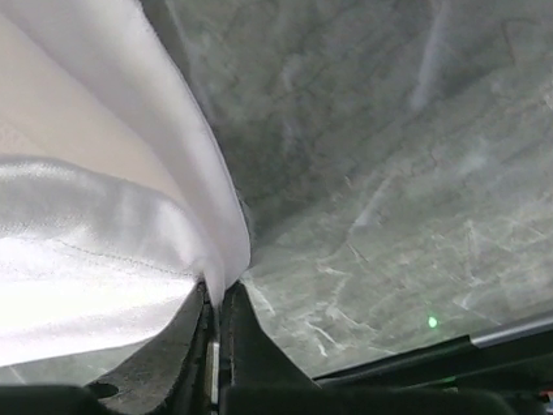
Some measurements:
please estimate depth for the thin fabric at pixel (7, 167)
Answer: 10.6cm or so.
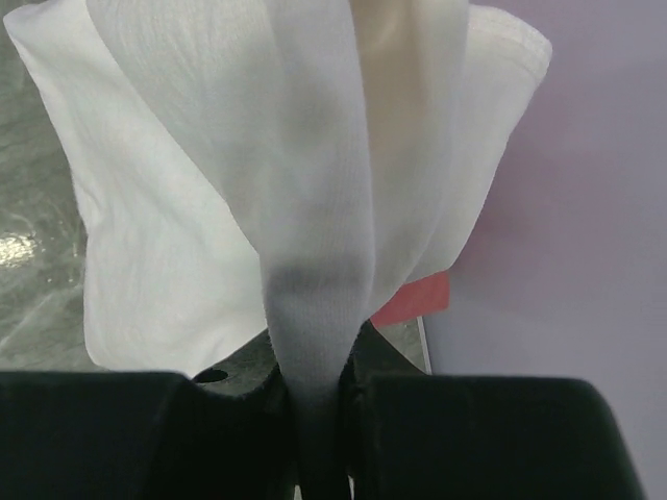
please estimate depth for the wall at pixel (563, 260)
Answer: 27.9cm or so.
